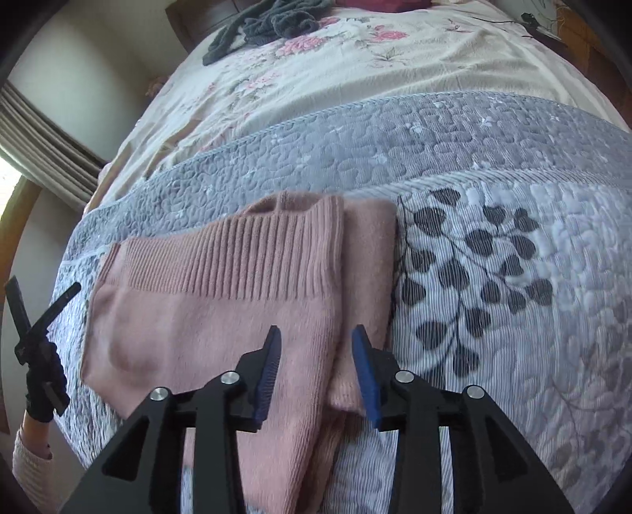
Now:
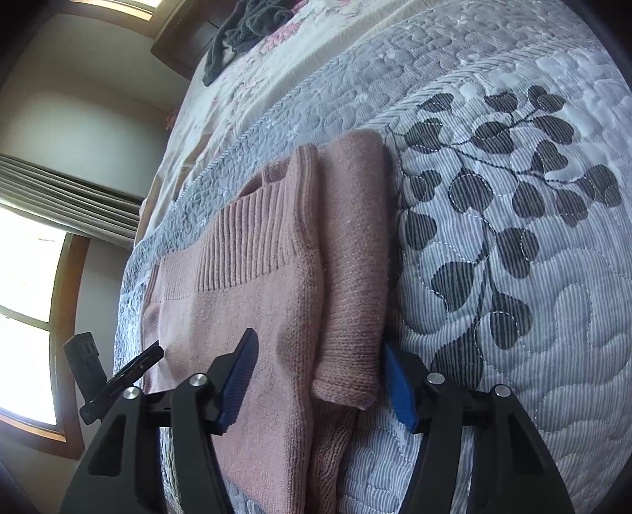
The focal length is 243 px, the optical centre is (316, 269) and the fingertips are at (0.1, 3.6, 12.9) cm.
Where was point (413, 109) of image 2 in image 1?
[425, 192]
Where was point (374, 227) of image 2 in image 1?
[385, 287]
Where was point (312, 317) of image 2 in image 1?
[332, 346]
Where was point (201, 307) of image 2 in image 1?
[189, 310]
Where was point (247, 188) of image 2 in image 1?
[257, 207]
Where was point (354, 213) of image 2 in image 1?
[373, 273]
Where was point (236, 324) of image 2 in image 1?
[237, 337]
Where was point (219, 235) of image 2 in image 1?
[220, 244]
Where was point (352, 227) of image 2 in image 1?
[371, 284]
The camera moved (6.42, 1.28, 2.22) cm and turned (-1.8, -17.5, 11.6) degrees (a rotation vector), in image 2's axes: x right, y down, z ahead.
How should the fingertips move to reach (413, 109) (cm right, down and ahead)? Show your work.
Match in image 1: (425, 192)
Lens distortion: noticeable, but triangulation still works here
Without the rotation = (425, 192) rotated by (1.8, 17.5, -11.6) degrees = (509, 133)
Shift in x = 509 - 413 = 96 px
Pixels from centre = 509 - 316 = 193 px
Depth = (focal length * move right - pixels from centre * move ahead) / shift = (243 * 6.42 - 193 * 2.22) / 96 = (1560.06 - 428.46) / 96 = 1131.6 / 96 = 11.8 cm
Right of the camera ≈ 6.1 cm
Down from the camera ≈ -9.9 cm
From the fingertips = (right, down, depth) - fingertips = (6.1, -9.9, 11.8) - (0.1, 3.6, 12.9) = (6.0, -13.5, -1.1) cm
Is that point where the fingertips would close? no
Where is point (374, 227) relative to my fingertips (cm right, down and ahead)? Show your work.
Match in image 1: (385, 287)
Lens distortion: small
Without the rotation = (385, 287) rotated by (1.8, 17.5, -11.6) degrees = (477, 257)
Shift in x = 477 - 374 = 103 px
Pixels from centre = 477 - 316 = 161 px
Depth = (focal length * move right - pixels from centre * move ahead) / shift = (243 * 6.42 - 161 * 2.22) / 103 = (1560.06 - 357.42) / 103 = 1202.64 / 103 = 11.7 cm
Right of the camera = (x - centre x) * depth / focal length = (374 - 316) * 11.7 / 243 = 2.8 cm
Down from the camera = (y - centre y) * depth / focal length = (227 - 269) * 11.7 / 243 = -2.0 cm
From the fingertips = (right, down, depth) - fingertips = (2.8, -2.0, 11.7) - (0.1, 3.6, 12.9) = (2.7, -5.6, -1.2) cm
Is that point where the fingertips would close? no
